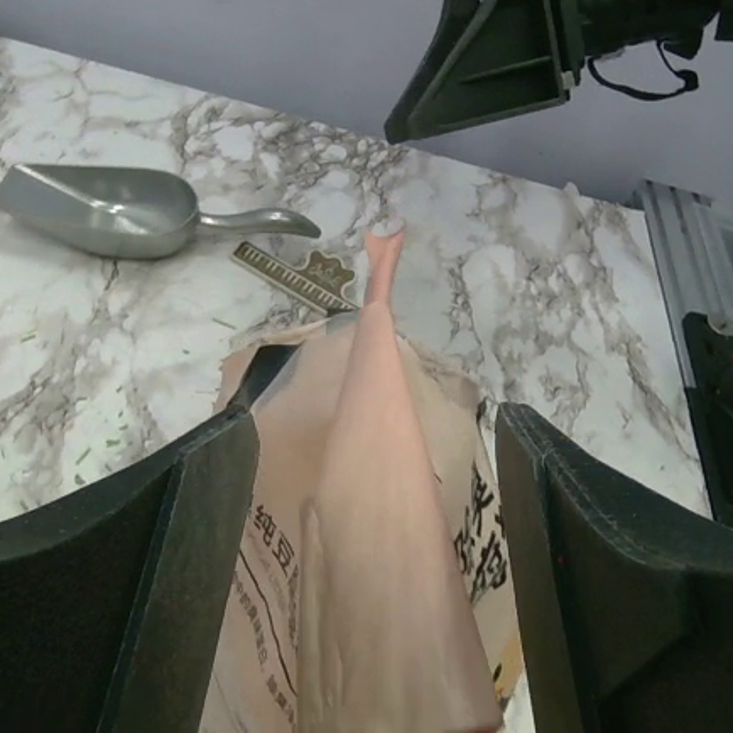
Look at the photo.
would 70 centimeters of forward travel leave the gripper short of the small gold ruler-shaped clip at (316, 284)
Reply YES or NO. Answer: NO
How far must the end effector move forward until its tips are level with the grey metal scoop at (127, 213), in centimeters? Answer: 30.4 centimeters
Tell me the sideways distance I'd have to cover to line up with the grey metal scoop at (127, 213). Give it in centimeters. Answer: 19.7 centimeters to the left
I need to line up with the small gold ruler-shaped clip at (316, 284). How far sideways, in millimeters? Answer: 61 millimeters to the left
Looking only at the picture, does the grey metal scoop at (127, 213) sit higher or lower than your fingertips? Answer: higher
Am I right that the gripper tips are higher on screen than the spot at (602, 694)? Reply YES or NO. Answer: YES
